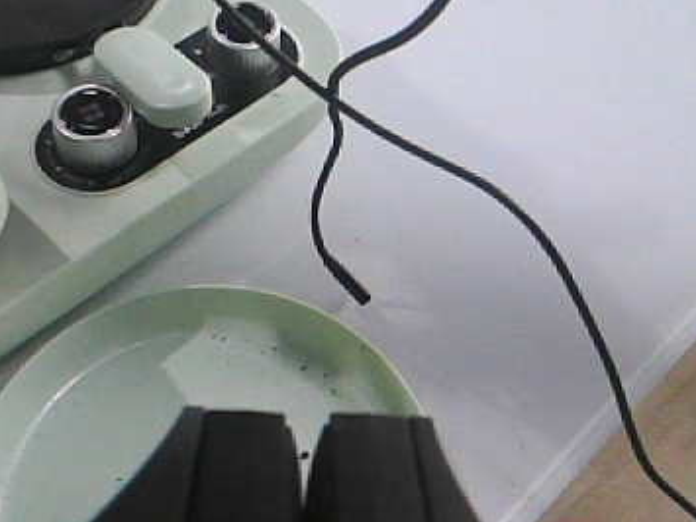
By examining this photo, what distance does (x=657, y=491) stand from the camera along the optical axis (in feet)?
4.065

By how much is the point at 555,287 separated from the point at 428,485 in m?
0.377

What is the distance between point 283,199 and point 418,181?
0.232 ft

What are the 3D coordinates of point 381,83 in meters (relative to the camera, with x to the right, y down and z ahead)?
(0.018, -0.097, 0.530)

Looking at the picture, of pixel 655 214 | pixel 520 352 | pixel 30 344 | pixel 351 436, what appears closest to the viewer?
pixel 351 436

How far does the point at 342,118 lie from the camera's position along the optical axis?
1.684ft

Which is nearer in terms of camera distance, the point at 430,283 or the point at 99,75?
the point at 99,75

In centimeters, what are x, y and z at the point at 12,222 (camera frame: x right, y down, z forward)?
(-13.5, -1.5, 38.4)

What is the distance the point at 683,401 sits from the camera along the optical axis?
1.314 meters

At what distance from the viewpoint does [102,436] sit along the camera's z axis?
39.2cm

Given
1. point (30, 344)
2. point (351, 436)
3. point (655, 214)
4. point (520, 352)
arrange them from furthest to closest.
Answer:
point (655, 214) → point (520, 352) → point (30, 344) → point (351, 436)

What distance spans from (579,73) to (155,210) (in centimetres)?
27.1

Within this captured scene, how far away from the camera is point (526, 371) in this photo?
43.6 centimetres

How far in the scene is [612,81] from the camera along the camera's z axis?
0.546m

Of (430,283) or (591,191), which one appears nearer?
(430,283)

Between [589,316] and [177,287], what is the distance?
19.1cm

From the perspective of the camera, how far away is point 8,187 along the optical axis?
394mm

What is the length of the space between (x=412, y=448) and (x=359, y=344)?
30.9cm

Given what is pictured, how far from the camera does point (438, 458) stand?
105 millimetres

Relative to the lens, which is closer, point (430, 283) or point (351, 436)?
point (351, 436)

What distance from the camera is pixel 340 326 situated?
0.416 meters

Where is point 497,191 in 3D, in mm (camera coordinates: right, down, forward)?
(75, -35, 490)

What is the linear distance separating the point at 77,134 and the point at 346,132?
163 mm
